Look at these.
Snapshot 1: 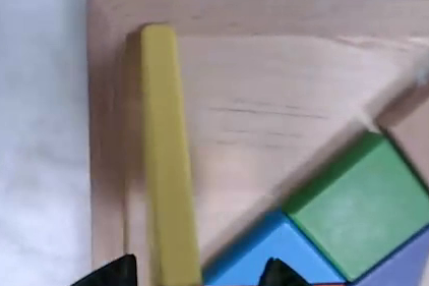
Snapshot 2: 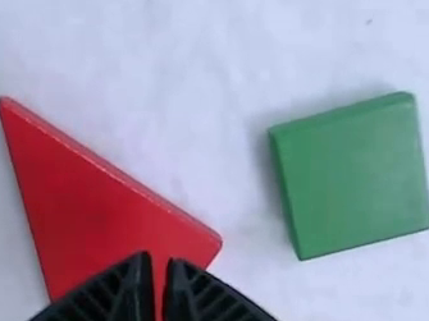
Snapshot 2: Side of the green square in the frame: right.
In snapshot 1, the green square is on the right.
